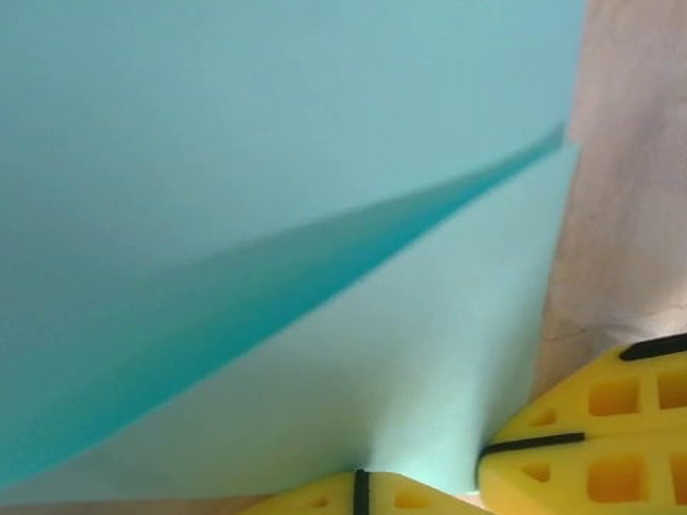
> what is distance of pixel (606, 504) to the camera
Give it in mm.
91 mm
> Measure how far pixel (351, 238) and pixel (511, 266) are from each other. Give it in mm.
37 mm
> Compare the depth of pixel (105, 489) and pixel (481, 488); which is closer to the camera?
Pixel (105, 489)
